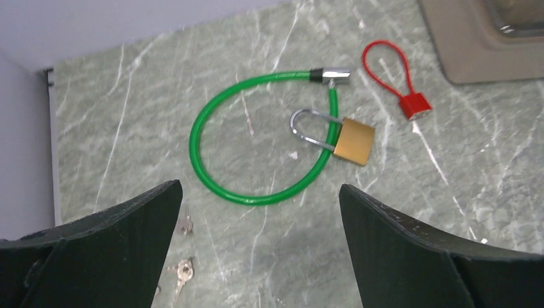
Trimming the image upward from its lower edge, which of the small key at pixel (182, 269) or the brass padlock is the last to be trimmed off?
the brass padlock

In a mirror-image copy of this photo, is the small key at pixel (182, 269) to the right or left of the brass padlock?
right

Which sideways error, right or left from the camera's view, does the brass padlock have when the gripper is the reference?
right

